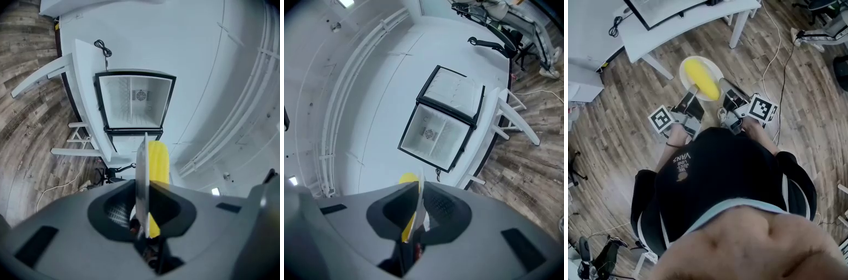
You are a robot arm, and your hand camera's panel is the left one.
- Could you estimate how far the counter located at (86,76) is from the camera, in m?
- The camera is 0.308 m from the counter located at (86,76).
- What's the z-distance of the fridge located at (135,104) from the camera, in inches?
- Estimated at 28.6 in.
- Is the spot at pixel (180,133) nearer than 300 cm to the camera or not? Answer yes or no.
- Yes.
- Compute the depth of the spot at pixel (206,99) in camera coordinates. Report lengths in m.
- Around 1.132 m.
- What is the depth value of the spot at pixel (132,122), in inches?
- Its depth is about 27.4 in.
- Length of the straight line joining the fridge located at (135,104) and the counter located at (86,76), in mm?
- Roughly 475 mm in a straight line.
